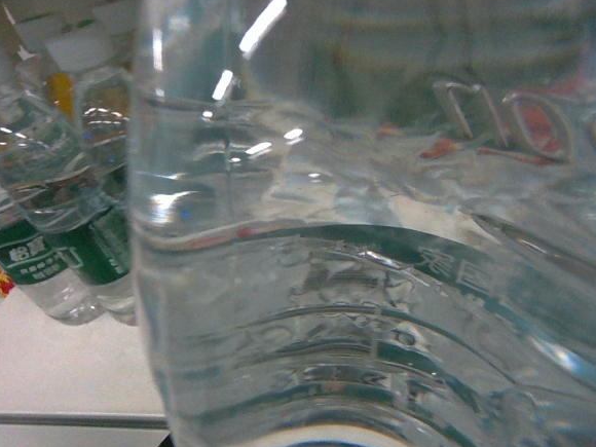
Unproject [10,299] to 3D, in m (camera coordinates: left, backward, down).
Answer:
(0.289, -0.424, 0.077)

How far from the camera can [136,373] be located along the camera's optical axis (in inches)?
12.61

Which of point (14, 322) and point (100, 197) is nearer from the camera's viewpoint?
point (100, 197)

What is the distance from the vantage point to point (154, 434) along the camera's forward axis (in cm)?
28.5

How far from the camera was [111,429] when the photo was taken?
29.5 centimetres

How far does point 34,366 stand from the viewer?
0.350 meters

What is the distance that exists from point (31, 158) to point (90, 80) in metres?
0.064

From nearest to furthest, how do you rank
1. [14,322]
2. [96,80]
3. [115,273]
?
[96,80] → [115,273] → [14,322]

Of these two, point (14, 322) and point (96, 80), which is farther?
point (14, 322)

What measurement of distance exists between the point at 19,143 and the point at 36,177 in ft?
0.072

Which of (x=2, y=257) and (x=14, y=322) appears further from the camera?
(x=14, y=322)

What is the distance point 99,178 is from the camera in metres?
0.272

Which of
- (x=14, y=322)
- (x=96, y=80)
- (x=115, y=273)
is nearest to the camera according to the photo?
(x=96, y=80)

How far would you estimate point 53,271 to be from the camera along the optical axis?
1.087ft

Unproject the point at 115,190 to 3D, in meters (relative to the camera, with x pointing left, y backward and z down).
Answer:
(0.120, -0.276, -0.022)

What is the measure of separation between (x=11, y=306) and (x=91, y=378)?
0.155 metres

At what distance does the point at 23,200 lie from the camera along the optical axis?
26.9cm

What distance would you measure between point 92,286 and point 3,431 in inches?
5.16

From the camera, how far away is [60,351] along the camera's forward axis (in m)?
0.356

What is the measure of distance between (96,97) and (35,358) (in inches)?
9.60

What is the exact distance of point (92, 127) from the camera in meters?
0.252

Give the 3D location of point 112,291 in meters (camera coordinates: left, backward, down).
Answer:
(0.143, -0.321, 0.052)

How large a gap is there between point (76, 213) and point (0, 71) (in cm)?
9.0
